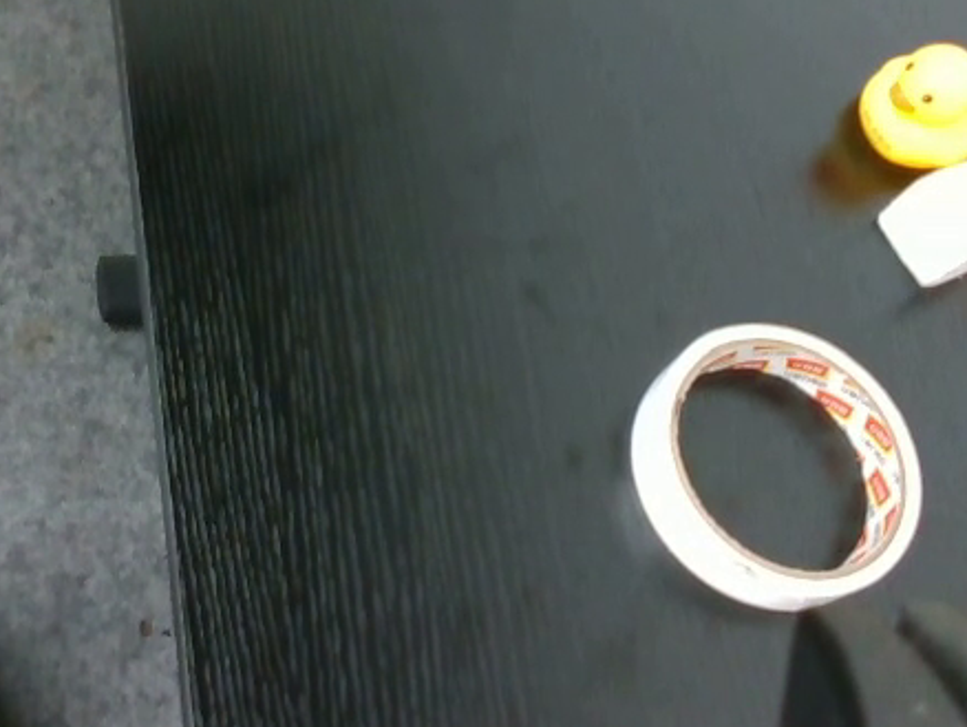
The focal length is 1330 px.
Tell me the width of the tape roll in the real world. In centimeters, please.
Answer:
Just about 9.1 centimetres.
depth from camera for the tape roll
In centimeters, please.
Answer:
Maybe 44.9 centimetres.
